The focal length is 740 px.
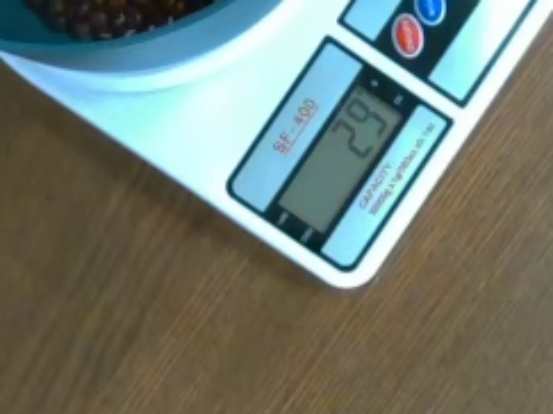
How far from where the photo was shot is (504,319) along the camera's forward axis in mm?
272

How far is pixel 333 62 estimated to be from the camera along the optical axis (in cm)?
27.4

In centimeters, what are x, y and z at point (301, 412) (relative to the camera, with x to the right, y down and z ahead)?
(1.0, 7.8, 27.5)

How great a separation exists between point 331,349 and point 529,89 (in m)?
0.12

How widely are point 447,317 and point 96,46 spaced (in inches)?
6.24

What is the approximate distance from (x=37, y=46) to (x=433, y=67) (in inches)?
5.57

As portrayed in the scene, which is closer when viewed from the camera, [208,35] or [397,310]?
[208,35]

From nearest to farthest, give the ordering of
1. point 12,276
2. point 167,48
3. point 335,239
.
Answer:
point 167,48, point 335,239, point 12,276

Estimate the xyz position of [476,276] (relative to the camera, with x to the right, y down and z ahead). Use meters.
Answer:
(0.076, 0.026, 0.276)

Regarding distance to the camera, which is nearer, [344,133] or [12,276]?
[344,133]

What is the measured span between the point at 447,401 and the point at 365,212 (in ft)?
0.25

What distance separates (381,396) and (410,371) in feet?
0.05

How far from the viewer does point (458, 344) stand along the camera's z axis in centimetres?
27.2

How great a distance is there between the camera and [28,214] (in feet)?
0.98

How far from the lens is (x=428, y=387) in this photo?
27.1 cm

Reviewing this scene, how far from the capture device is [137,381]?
0.28 metres

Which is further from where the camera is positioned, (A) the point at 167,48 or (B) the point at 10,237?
(B) the point at 10,237

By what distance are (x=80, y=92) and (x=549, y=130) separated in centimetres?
17.6

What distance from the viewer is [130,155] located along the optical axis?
0.30m

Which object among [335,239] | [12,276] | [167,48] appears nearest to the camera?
[167,48]

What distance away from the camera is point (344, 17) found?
0.902 ft

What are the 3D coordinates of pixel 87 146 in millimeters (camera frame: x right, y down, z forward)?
(-75, -24, 302)

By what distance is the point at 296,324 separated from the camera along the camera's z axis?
0.28 m
